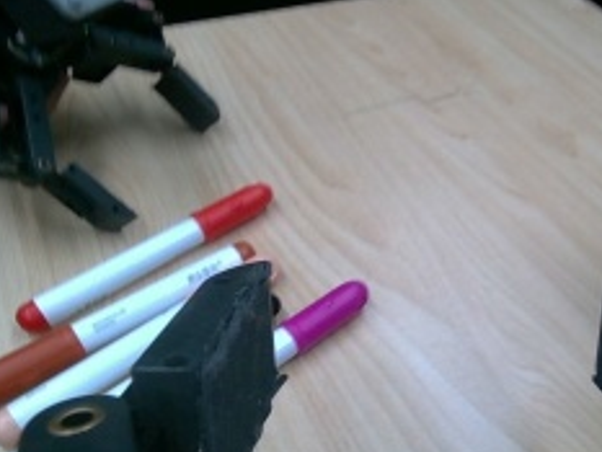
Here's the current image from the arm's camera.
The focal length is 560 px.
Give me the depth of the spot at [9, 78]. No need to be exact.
I'd estimate 29 cm.

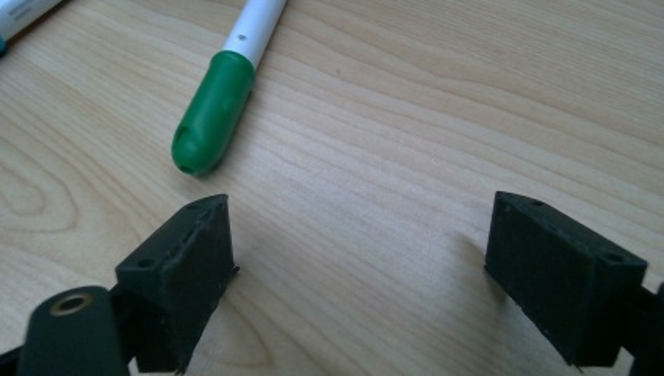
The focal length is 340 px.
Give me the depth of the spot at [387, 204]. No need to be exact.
I'd estimate 11 cm.

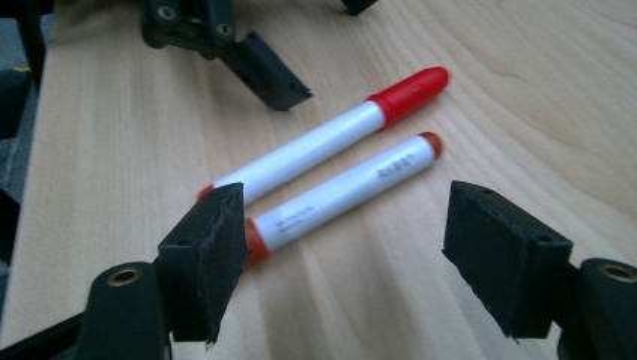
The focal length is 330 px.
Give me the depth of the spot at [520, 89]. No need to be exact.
I'd estimate 18 cm.

